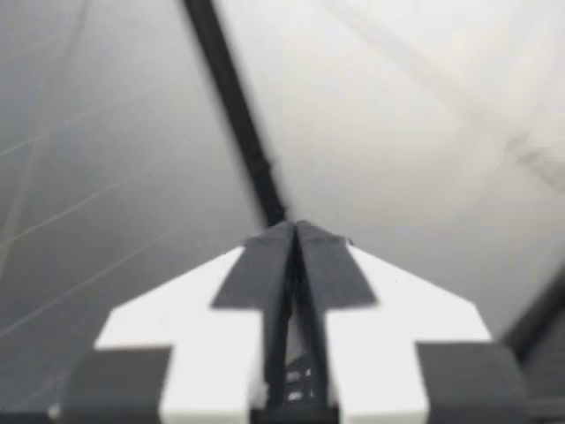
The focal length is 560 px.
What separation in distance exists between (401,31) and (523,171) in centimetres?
27.0

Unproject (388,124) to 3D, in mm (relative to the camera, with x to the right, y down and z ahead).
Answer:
(83, -79, 530)

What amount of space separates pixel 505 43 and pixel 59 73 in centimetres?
47.6

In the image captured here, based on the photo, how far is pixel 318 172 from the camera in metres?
0.484

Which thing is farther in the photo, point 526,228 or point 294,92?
point 526,228

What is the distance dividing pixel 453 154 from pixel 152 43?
0.347m

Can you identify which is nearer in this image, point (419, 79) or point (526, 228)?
point (419, 79)

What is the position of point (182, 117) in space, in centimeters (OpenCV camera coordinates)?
(-8.3, -6.4, 39.7)

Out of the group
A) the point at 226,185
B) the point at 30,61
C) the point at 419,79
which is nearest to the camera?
the point at 30,61

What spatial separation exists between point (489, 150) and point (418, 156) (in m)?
0.121

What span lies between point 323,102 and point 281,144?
56mm

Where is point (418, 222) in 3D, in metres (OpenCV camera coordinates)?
(0.122, 0.014, 0.579)

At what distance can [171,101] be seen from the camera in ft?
1.278

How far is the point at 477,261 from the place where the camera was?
652 millimetres

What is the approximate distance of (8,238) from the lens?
332mm

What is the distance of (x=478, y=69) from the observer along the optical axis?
0.599 metres

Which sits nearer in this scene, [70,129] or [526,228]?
[70,129]

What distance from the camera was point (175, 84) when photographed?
1.277 ft

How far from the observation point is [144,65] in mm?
374

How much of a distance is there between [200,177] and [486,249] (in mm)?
390

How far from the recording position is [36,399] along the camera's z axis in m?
0.362

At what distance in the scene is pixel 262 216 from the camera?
45.5 cm

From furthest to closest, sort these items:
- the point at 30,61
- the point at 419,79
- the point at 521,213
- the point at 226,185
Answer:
the point at 521,213, the point at 419,79, the point at 226,185, the point at 30,61
